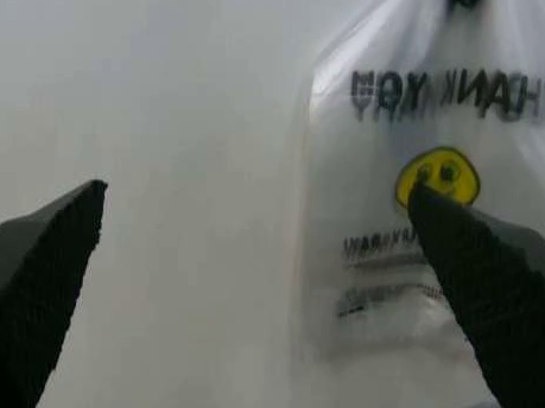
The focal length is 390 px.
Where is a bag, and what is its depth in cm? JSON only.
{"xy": [441, 93], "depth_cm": 42.7}
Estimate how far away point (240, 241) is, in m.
0.481
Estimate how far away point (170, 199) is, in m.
0.463
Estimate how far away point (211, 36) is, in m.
0.419
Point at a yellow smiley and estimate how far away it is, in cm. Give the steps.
Pixel: (445, 170)
Edges: (398, 179), (477, 174)
Apparent size = √((477 − 398)² + (179 − 174)²) = 79 px
Actual size ≈ 9.0 cm
Distance from the camera = focal length × actual size ÷ apparent size = 390 × 9.0 ÷ 79 = 44.4 cm
